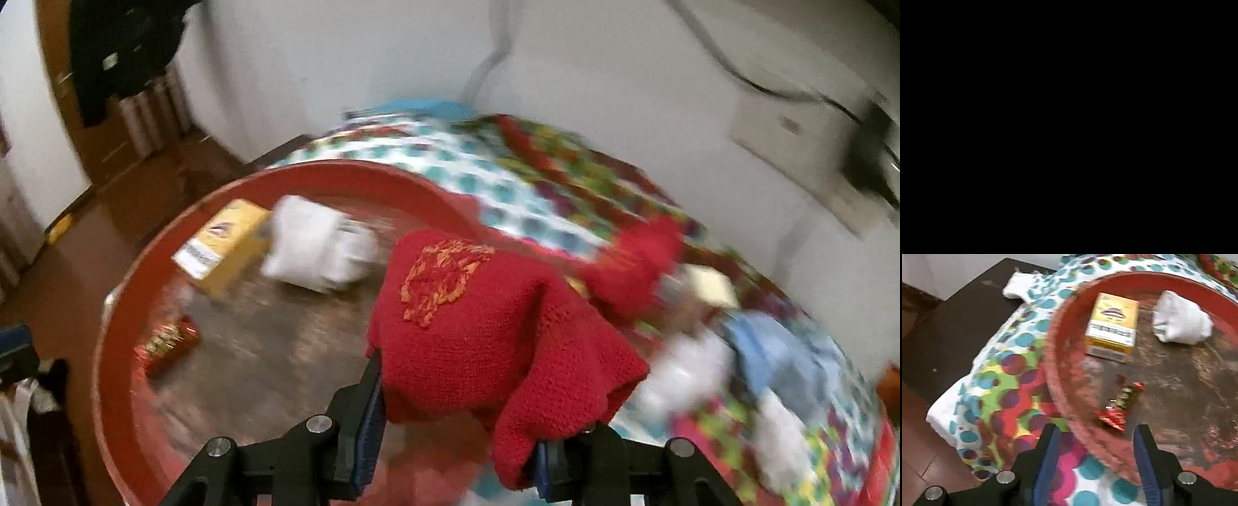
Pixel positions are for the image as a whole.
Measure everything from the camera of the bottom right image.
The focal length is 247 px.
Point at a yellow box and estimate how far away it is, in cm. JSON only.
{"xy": [1111, 326], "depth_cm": 27.6}
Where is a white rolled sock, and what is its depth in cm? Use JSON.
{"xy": [1181, 323], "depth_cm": 28.8}
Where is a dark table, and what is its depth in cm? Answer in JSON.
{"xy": [956, 335], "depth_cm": 47.5}
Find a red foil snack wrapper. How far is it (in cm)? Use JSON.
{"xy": [1120, 406], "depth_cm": 22.5}
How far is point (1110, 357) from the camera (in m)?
0.280
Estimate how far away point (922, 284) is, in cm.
107.5
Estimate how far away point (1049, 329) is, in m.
0.254
